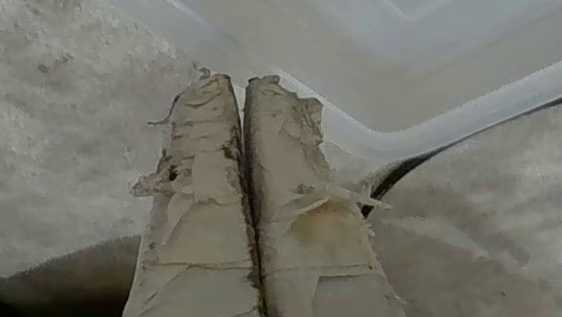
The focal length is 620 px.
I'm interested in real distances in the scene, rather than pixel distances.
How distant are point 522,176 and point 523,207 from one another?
0.044 metres

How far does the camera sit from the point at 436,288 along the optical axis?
1.800 feet

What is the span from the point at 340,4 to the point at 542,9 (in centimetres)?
7.6

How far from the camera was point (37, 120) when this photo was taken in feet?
0.976

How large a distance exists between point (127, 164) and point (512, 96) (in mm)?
197

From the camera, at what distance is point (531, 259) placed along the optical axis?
50.6 centimetres

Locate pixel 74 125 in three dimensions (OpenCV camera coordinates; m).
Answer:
(-0.105, -0.016, 0.304)

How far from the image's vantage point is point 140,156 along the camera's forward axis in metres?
0.335

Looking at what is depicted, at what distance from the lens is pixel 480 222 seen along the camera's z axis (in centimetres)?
43.9

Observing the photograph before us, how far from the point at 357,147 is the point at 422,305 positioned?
334 millimetres

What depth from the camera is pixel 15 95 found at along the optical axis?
0.280m

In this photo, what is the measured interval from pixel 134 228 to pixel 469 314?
1.175 feet

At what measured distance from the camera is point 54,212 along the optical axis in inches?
14.88

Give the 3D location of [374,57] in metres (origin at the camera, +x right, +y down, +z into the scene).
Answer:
(0.037, -0.041, 0.262)

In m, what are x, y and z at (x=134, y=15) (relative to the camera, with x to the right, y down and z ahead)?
(-0.054, -0.053, 0.224)

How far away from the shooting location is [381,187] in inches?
14.79

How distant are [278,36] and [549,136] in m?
0.187

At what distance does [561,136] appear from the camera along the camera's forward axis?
35.6 cm

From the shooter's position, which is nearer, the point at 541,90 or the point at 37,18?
the point at 37,18

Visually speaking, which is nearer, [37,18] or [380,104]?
[37,18]
